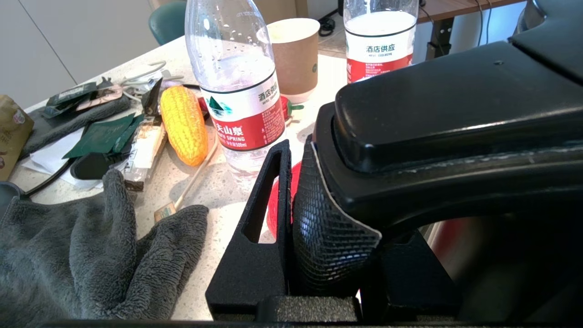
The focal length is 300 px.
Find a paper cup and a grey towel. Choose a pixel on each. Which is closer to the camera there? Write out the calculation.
Paper cup: at (294, 54), depth ≈ 37.2 cm
Grey towel: at (91, 255), depth ≈ 22.6 cm
Depths: 22.6 < 37.2
Closer to the camera: grey towel
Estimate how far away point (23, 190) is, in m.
0.359
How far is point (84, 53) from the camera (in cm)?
145.8
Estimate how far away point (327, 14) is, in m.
3.199
